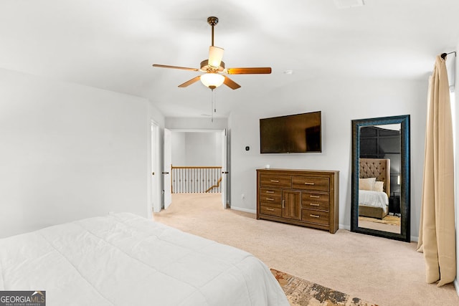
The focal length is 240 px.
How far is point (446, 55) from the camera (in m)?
2.41
